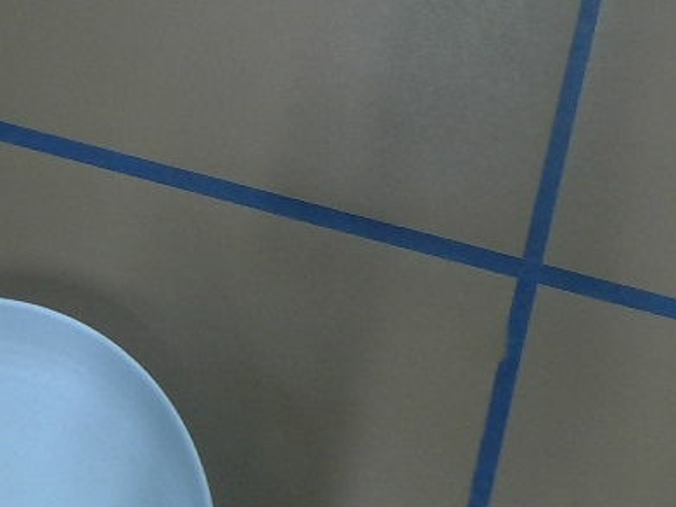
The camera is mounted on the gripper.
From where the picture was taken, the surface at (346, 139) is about 407 mm away.
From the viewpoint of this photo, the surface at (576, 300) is 394 mm away.
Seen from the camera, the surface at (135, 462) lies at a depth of 381 mm.
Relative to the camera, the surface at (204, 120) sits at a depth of 409 mm.
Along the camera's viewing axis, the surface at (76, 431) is 385 mm out.
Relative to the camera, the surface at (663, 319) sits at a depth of 392 mm.
